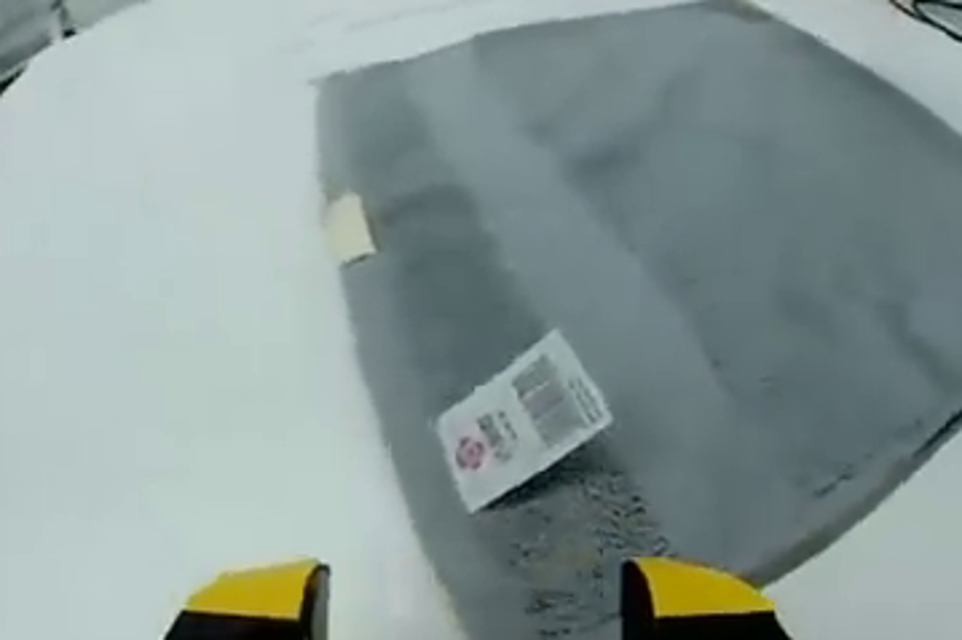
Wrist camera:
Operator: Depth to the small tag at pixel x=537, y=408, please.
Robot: 6.5 inches.
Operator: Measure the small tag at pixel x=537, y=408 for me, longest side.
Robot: 1.9 inches.
